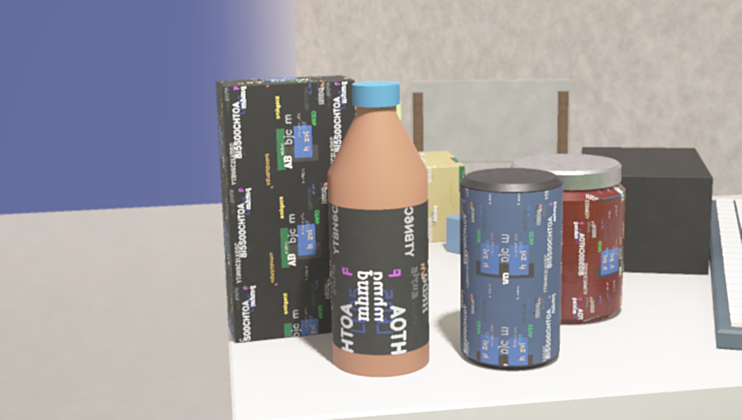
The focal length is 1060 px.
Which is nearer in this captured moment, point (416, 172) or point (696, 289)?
point (416, 172)

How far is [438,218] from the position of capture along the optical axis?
3.312 feet

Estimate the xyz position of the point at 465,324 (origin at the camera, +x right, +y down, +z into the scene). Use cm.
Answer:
(6.1, 7.5, 69.2)

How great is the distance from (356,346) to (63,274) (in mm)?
3721

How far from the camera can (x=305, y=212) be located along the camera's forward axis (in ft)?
2.414

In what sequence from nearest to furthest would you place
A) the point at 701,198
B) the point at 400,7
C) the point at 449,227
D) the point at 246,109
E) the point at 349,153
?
the point at 349,153 < the point at 246,109 < the point at 701,198 < the point at 449,227 < the point at 400,7

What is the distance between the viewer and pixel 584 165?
2.505 ft

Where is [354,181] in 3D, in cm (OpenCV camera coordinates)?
(-1.0, -1.7, 64.9)

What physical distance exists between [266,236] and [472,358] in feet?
0.539

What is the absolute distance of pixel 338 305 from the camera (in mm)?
678

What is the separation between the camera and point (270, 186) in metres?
0.726

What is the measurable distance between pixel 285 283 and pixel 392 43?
4784mm

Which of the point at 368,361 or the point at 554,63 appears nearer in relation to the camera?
the point at 368,361

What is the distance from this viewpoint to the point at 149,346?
332.9cm

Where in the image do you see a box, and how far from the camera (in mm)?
(279, 200), 729 mm

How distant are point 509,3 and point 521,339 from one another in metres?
4.219

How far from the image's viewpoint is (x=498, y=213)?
65.6cm

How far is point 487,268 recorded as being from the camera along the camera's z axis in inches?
26.26
